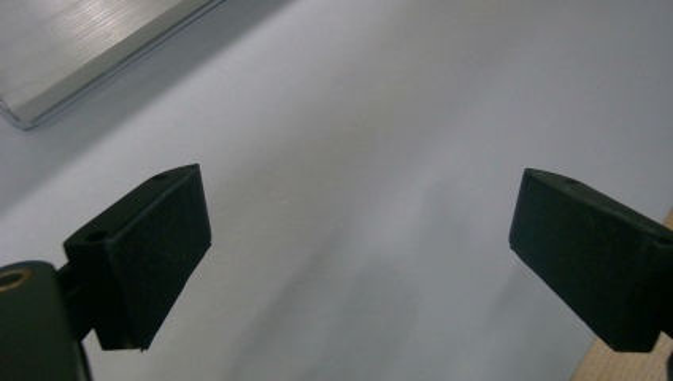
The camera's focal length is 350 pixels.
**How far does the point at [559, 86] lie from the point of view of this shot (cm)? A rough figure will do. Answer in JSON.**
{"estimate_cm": 17}

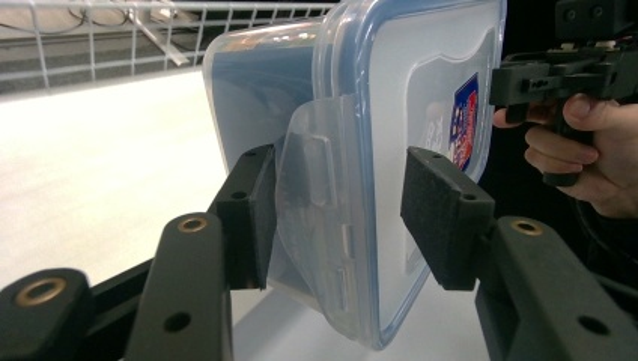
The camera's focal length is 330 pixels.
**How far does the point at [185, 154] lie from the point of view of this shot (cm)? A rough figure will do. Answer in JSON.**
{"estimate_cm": 46}

